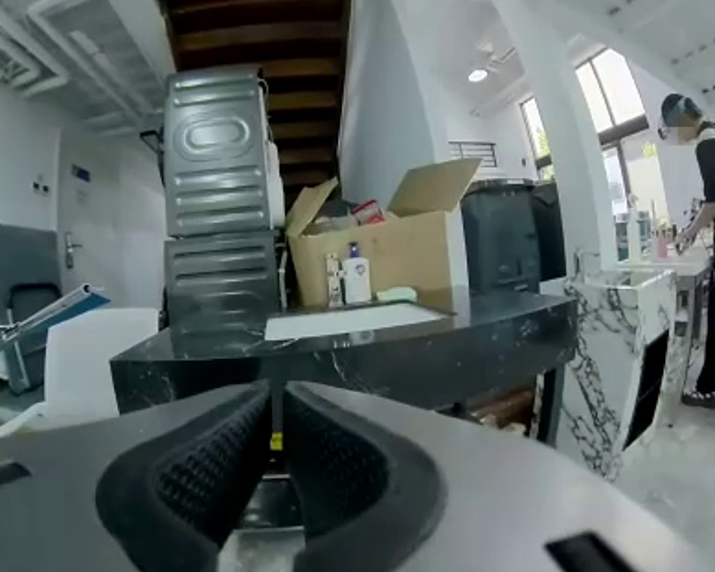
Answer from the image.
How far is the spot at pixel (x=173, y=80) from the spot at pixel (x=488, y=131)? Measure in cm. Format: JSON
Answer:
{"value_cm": 346.1}
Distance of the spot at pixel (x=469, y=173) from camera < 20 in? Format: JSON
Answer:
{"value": false}
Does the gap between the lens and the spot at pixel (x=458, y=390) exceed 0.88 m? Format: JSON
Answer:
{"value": false}
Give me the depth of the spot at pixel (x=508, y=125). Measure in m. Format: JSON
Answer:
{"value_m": 3.196}
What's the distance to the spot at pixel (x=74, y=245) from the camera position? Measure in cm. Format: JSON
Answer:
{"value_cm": 172.6}
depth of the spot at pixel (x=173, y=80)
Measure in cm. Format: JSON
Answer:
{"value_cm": 92.0}
